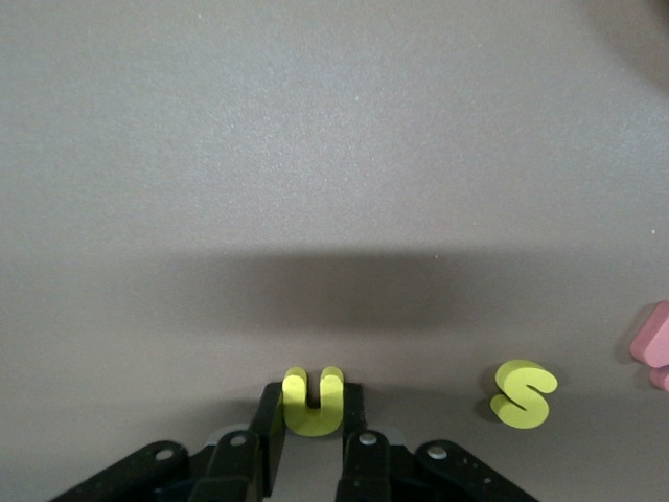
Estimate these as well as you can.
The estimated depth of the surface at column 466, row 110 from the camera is 15 cm.
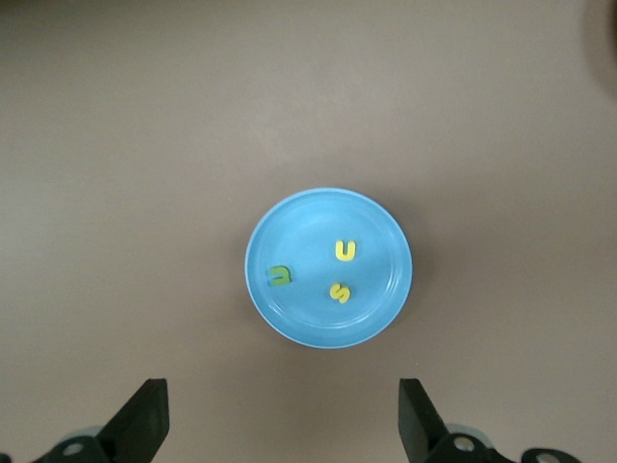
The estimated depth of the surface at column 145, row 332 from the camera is 52 cm.
